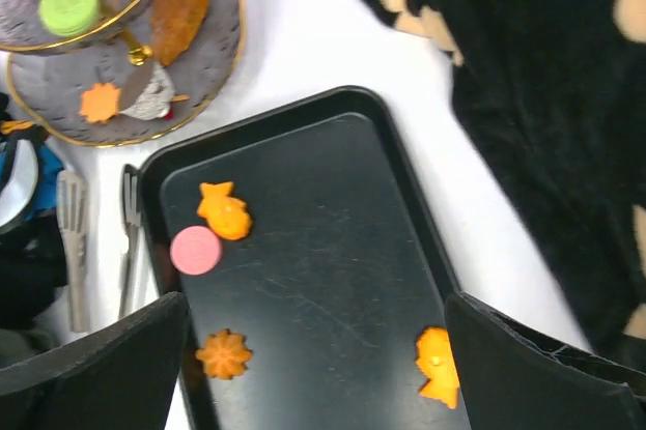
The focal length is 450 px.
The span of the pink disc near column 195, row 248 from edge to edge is 44 mm.
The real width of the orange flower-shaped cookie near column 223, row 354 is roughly 38 mm.
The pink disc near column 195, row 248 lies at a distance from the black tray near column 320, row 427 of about 189 mm.
